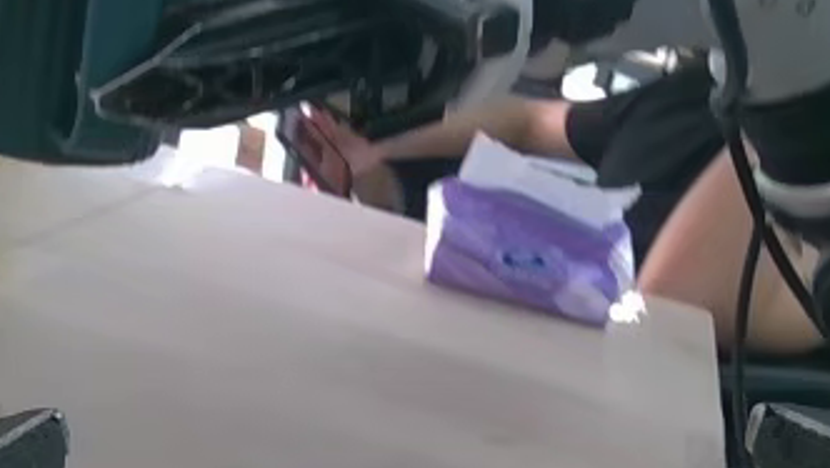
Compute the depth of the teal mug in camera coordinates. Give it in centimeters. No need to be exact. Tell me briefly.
The camera sees the teal mug at a depth of 24 centimetres.

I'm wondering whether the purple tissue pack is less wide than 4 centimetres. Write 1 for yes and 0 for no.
0

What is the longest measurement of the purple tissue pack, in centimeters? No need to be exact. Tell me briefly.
The true length of the purple tissue pack, not its pixel size, is 13 centimetres.

